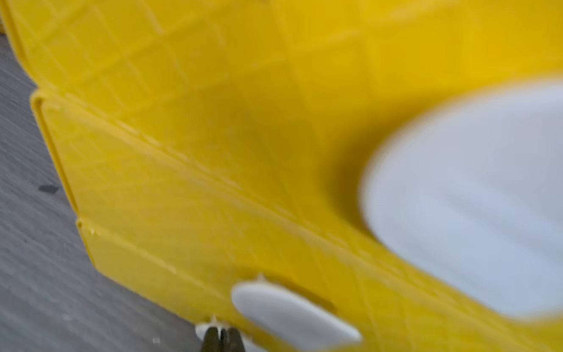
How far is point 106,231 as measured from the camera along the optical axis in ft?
0.362

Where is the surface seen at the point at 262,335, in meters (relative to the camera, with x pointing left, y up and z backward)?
(0.010, -0.073, -0.139)

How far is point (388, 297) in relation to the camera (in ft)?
0.269

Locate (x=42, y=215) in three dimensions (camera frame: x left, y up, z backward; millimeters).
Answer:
(169, -26, -175)

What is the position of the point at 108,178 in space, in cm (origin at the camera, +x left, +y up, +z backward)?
(5.5, -0.1, -8.1)

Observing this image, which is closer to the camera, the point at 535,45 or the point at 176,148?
the point at 535,45

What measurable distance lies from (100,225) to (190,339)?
0.106 meters

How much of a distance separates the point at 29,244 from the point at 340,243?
20.5 cm

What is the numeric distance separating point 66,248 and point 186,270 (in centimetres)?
12.1

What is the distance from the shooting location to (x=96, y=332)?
15.5cm

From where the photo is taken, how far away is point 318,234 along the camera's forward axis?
7.2 cm

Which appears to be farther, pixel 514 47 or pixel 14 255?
pixel 14 255

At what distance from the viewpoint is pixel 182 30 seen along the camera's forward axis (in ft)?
0.151

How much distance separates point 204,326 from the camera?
0.498 feet

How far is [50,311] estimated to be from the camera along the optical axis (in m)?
0.150

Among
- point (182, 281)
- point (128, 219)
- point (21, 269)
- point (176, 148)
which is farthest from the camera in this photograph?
point (21, 269)

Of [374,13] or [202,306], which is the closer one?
[374,13]

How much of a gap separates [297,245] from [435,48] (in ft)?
0.167

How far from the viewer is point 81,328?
0.503ft

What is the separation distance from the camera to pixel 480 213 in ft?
0.156

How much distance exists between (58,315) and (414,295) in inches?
7.49

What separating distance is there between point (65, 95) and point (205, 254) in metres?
0.063

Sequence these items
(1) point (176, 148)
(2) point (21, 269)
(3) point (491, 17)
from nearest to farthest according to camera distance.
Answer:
(3) point (491, 17)
(1) point (176, 148)
(2) point (21, 269)
